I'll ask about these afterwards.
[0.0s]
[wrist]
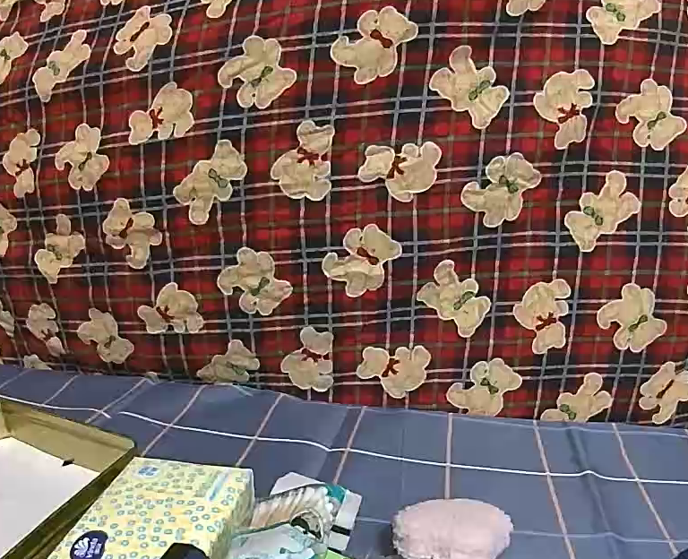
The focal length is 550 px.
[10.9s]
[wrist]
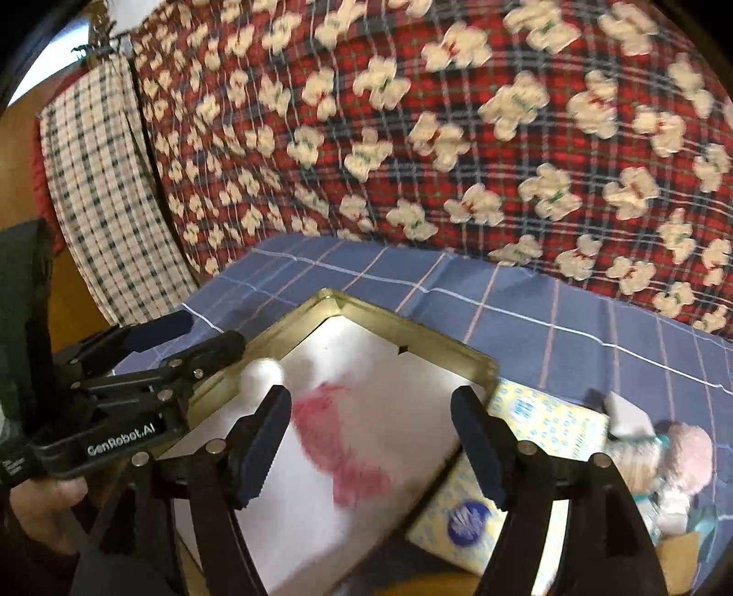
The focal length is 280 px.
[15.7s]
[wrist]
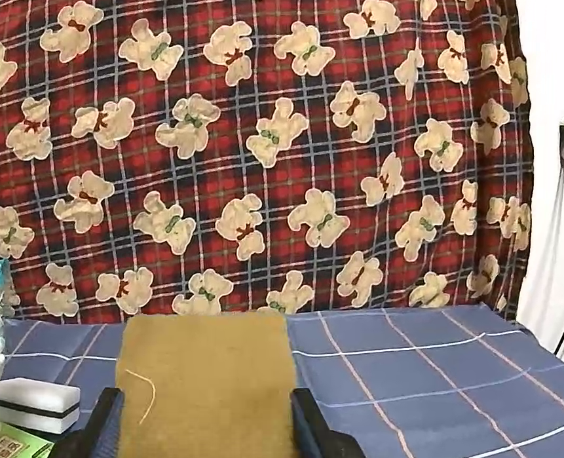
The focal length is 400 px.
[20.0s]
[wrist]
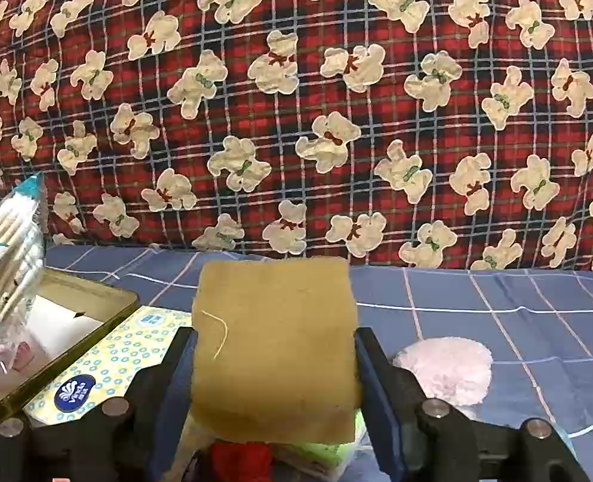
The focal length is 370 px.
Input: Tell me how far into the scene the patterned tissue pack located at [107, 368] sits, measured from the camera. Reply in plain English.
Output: It's 0.18 metres away.
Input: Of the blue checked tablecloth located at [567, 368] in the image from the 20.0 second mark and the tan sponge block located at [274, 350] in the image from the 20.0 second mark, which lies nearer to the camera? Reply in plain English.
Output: I'd say the tan sponge block.
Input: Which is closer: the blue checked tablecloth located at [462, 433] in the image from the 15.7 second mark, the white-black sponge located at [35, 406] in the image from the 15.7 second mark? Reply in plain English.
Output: The white-black sponge is closer.
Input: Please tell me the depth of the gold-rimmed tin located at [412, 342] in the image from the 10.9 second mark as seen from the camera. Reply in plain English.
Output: Depth: 0.26 metres.
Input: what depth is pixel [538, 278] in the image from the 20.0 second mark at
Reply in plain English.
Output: Looks like 0.41 metres.
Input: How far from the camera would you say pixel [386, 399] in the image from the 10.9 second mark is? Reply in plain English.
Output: 0.24 metres.
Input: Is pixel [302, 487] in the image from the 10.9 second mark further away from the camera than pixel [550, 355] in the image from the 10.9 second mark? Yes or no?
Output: no
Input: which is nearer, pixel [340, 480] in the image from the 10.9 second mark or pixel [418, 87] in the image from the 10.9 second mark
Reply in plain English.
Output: Pixel [340, 480] in the image from the 10.9 second mark is nearer the lens.
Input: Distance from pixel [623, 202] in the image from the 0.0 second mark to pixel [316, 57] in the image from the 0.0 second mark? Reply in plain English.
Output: Approximately 0.32 metres.
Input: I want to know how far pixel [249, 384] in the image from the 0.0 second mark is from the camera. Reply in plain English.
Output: Around 0.60 metres.
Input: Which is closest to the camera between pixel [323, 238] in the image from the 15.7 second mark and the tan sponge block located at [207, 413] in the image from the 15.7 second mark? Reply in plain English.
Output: I'd say the tan sponge block located at [207, 413] in the image from the 15.7 second mark.
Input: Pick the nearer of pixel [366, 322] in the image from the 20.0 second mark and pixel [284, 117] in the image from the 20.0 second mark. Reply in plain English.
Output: Pixel [366, 322] in the image from the 20.0 second mark is nearer.
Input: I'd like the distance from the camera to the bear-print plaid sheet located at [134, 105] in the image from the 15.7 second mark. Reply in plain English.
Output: The bear-print plaid sheet located at [134, 105] in the image from the 15.7 second mark sits about 0.42 metres away.
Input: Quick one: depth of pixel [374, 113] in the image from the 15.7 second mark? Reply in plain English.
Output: 0.48 metres or so.
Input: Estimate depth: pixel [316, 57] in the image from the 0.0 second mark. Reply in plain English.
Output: Approximately 0.49 metres.
